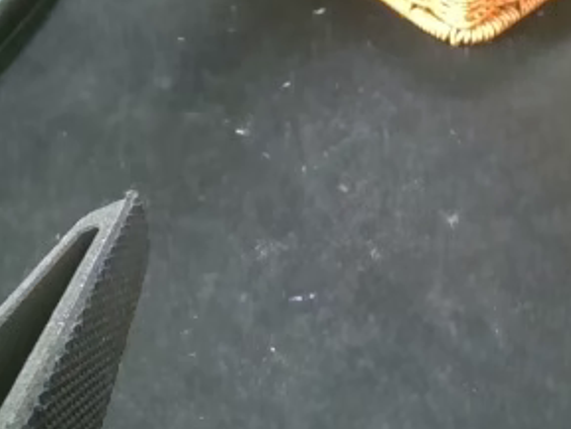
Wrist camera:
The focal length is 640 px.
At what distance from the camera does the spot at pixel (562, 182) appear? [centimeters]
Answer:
That's 27 centimeters.
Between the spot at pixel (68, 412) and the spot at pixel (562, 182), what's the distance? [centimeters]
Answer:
Approximately 24 centimeters.
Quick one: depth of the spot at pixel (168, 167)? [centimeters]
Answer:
32 centimeters, roughly.
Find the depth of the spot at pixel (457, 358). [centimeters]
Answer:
Around 24 centimeters.
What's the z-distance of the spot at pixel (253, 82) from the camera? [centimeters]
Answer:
Around 34 centimeters.
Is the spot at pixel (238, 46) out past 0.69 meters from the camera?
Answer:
No.
